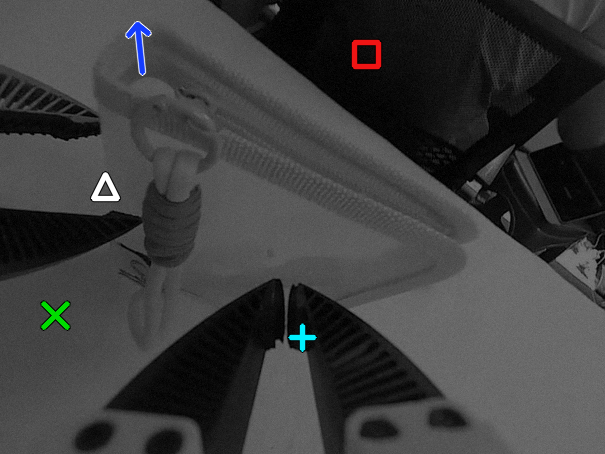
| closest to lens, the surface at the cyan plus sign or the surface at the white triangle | surface at the cyan plus sign |
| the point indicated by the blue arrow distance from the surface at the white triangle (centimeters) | 20.5 |
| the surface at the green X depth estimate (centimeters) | 26.1 |
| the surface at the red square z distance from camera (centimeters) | 67.1 |
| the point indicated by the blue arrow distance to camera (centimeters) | 42.8 |
